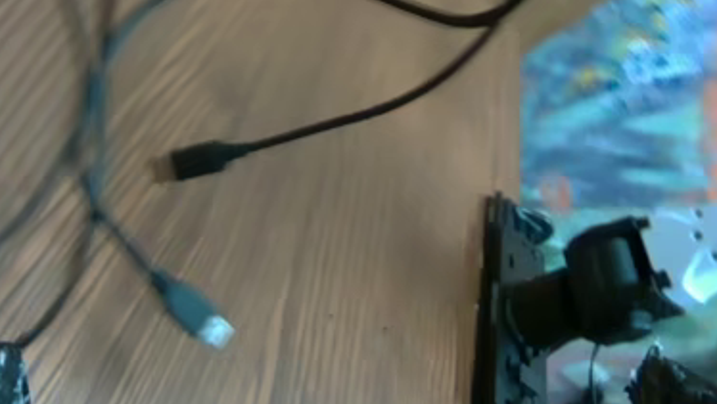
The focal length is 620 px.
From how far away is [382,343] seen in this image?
500 mm

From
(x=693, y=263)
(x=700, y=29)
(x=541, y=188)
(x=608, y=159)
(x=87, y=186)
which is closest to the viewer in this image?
(x=87, y=186)

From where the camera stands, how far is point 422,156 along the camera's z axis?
64.7cm

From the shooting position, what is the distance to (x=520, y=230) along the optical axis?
673 millimetres

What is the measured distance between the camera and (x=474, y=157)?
28.25 inches

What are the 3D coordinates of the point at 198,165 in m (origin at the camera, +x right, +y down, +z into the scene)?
(-0.114, -0.026, 0.441)

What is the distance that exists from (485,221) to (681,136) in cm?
60.1

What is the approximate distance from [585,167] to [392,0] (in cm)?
62.1

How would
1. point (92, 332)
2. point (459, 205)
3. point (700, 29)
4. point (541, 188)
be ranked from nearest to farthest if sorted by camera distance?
point (92, 332) < point (459, 205) < point (700, 29) < point (541, 188)

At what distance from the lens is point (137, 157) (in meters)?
0.409

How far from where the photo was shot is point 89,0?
430 mm

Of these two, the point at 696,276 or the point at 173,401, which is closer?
the point at 173,401

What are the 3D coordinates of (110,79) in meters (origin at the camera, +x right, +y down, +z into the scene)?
(-0.171, -0.084, 0.417)

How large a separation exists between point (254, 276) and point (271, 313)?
2.8cm

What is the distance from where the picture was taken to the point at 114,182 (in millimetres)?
391

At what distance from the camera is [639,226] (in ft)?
1.647

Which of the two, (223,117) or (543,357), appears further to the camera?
(543,357)

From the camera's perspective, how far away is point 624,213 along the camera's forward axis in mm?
1238

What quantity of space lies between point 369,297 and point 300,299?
0.072 meters

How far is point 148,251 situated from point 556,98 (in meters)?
0.878

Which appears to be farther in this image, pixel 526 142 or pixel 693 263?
pixel 526 142

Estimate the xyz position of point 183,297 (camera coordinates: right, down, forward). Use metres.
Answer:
(-0.109, 0.059, 0.390)

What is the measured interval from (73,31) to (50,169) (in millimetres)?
109
